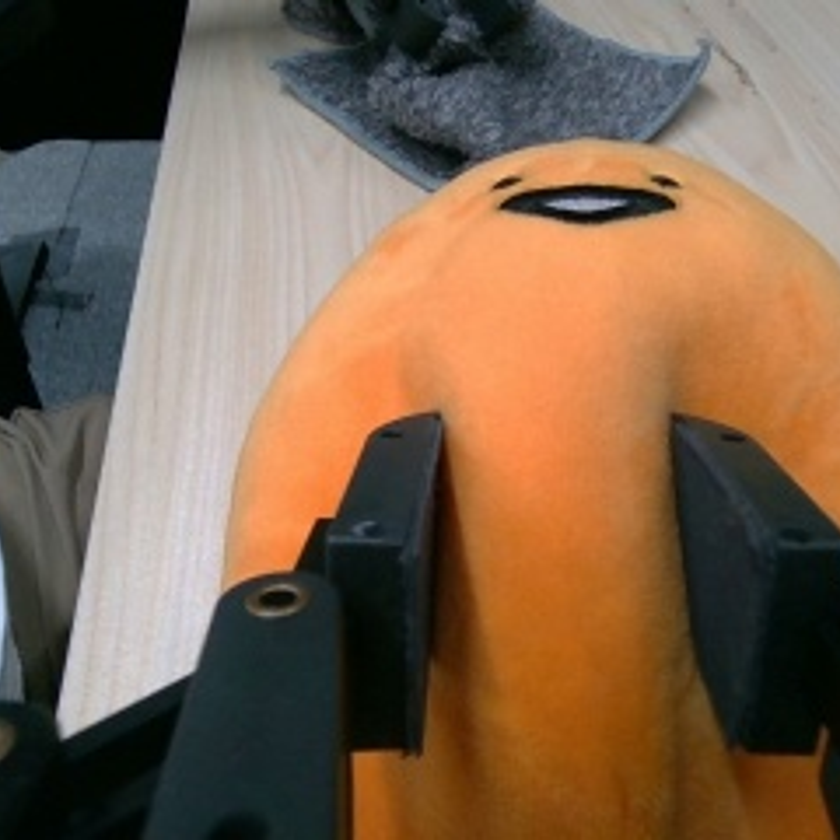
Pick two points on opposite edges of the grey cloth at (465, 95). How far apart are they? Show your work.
Real size ≈ 17.1 cm
Edges: (295, 93), (683, 99)
Size in the image = √((683 - 295)² + (99 - 93)²) = 388 px
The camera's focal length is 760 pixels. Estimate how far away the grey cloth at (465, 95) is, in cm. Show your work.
Depth = focal length × real size / size in the image = 760 × 17.1 / 388 = 33.5 cm
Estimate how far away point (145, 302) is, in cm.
26.5
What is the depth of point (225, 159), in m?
0.323
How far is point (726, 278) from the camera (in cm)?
11.6
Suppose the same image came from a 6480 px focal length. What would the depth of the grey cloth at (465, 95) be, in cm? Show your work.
Depth = focal length × real size / size in the image = 6480 × 17.1 / 388 = 285.6 cm
